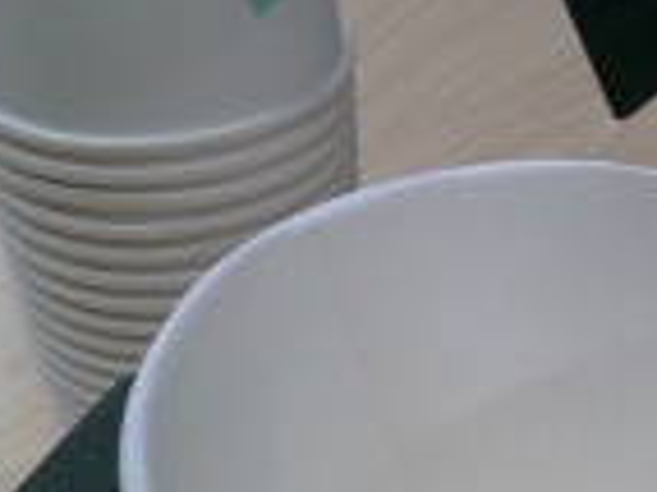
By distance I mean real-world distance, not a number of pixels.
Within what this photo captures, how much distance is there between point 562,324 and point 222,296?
3.4 cm

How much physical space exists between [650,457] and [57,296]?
12.9 cm

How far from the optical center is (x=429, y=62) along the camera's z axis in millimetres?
430

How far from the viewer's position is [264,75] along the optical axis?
6.76 inches

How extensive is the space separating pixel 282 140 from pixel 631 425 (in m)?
0.097

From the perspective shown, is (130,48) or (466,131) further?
(466,131)

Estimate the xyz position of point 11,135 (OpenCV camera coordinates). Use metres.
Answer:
(-0.051, -0.018, 0.176)

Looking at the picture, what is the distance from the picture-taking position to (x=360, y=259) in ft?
0.298

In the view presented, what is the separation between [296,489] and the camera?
9.1 cm

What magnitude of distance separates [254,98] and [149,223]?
0.028 m

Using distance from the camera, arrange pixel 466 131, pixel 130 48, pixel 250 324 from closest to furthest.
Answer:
pixel 250 324 < pixel 130 48 < pixel 466 131

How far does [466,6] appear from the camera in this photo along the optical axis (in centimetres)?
48.1

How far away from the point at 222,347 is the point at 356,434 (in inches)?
0.75

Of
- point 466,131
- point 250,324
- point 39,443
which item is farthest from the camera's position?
point 466,131

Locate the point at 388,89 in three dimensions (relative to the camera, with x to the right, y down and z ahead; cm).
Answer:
(2.5, -6.2, 40.9)

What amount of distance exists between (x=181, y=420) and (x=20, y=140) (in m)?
0.109

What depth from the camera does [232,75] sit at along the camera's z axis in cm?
16.9

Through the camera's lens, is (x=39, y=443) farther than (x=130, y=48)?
Yes

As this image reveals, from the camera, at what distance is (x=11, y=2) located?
16.3 cm

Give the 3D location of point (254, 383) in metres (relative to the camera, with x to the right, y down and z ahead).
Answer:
(-0.006, 0.012, 0.086)

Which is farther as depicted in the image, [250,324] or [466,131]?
[466,131]

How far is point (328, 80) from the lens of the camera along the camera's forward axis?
0.185m

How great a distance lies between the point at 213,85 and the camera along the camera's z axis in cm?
16.8
